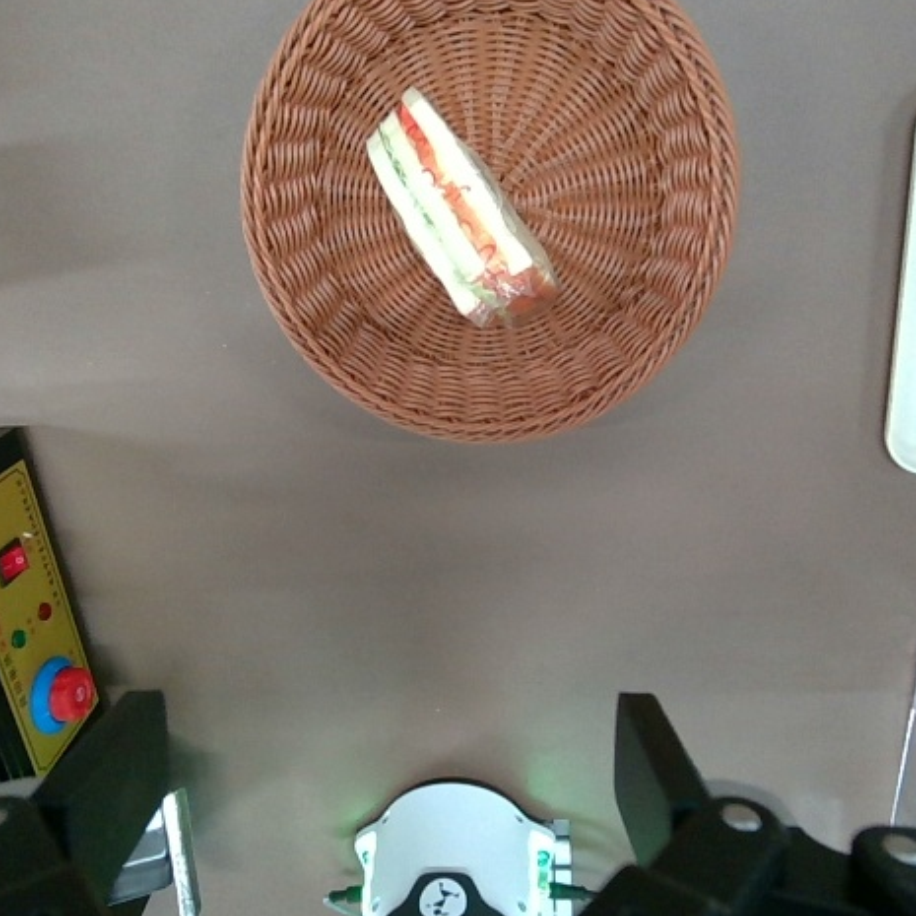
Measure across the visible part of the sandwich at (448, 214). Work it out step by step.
Actual size: about 5.5 cm
Opposite edges: (411, 241), (495, 182)
Size in the image = sqrt((495 - 411)^2 + (241 - 182)^2) = 103 px
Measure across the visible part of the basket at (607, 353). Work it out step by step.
Actual size: about 29.1 cm
Opposite edges: (241, 208), (735, 208)
Size in the image = 735 - 241 = 494 px
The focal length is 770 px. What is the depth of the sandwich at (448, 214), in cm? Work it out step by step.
Depth = focal length * actual size / size in the image = 770 * 5.5 / 103 = 41.1 cm
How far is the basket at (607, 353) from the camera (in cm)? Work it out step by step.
Depth = focal length * actual size / size in the image = 770 * 29.1 / 494 = 45.4 cm
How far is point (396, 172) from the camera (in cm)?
44.2
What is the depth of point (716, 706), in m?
0.648
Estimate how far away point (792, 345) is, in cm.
52.4
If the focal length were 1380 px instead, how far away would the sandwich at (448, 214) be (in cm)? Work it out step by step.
Depth = focal length * actual size / size in the image = 1380 * 5.5 / 103 = 73.7 cm
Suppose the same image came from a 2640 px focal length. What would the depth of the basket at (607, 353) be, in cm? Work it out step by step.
Depth = focal length * actual size / size in the image = 2640 * 29.1 / 494 = 155.5 cm
